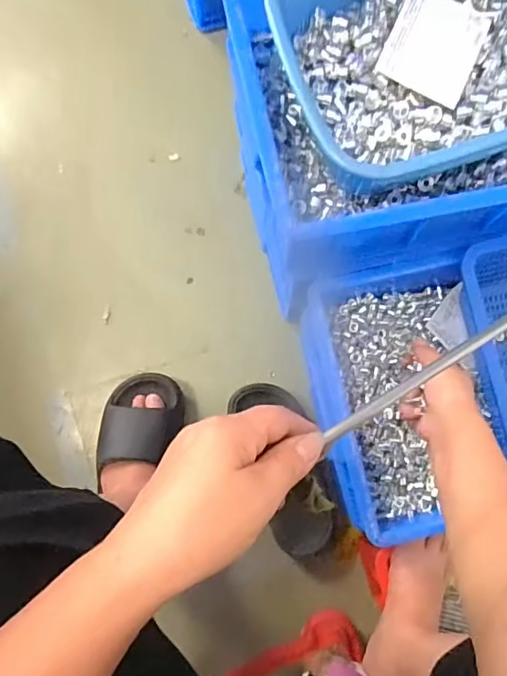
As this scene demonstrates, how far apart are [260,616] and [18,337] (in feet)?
1.805

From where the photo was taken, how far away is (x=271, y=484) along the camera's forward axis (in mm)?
250

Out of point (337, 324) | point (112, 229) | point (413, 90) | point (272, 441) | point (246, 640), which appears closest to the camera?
point (272, 441)

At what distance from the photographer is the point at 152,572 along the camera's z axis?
21.8 cm

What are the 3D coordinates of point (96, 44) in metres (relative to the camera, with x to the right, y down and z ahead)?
(-0.244, -0.454, 0.904)

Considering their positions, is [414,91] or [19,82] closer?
[414,91]

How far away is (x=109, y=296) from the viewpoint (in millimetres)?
811

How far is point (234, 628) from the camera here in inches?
28.73

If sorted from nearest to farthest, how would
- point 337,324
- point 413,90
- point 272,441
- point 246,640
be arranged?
1. point 272,441
2. point 413,90
3. point 337,324
4. point 246,640

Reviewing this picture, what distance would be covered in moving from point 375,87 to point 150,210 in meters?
0.402

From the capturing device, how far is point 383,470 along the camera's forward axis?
587 mm

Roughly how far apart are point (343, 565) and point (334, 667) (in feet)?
0.714

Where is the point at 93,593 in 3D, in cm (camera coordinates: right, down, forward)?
(-7.0, 11.4, 22.0)

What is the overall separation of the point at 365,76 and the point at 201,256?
35.8 centimetres

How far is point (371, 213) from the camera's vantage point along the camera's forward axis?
1.663 feet

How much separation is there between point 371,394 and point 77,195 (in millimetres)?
542

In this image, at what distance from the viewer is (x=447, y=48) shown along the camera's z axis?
56.2 centimetres

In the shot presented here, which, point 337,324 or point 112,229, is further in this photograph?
point 112,229

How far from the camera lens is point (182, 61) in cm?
91.0

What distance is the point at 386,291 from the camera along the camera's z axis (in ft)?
2.112

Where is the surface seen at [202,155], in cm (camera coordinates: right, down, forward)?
(-7.7, -28.2, 87.0)

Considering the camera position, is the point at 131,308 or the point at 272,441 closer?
the point at 272,441

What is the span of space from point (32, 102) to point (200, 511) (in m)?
0.831
